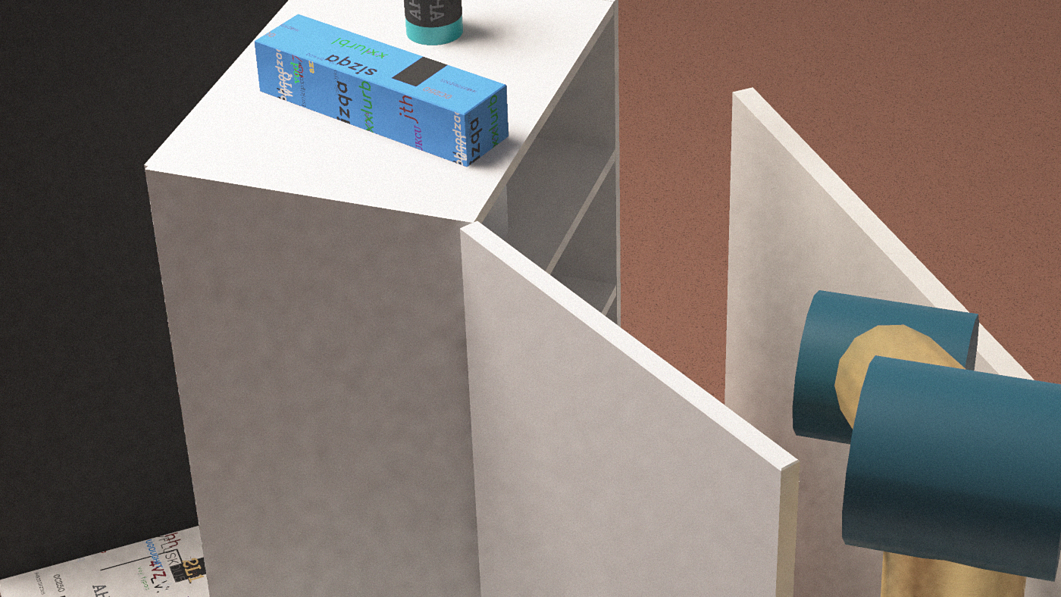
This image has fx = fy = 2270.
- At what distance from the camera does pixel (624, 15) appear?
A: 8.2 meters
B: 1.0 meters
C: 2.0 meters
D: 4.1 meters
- D: 4.1 meters
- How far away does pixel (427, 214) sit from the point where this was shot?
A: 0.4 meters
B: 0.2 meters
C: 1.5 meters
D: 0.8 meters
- C: 1.5 meters
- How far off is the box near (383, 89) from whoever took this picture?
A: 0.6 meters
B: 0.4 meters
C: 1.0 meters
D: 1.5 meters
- D: 1.5 meters
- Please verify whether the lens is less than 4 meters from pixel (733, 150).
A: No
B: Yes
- B: Yes
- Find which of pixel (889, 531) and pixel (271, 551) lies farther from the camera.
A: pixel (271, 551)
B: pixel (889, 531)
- A: pixel (271, 551)
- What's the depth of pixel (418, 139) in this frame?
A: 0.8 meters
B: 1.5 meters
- B: 1.5 meters
